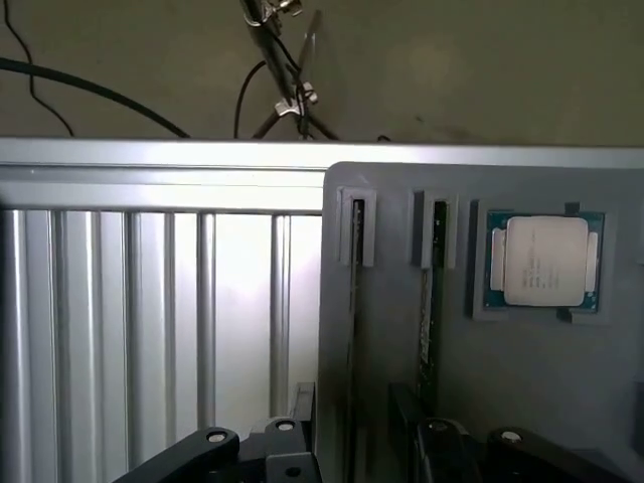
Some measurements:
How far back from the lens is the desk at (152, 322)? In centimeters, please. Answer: 21.1 centimetres
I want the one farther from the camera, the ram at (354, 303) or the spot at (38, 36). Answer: the spot at (38, 36)
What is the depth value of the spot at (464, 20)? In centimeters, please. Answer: 101.9 centimetres
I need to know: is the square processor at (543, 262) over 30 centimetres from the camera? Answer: no
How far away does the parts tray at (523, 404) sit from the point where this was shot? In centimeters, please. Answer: 20.0 centimetres
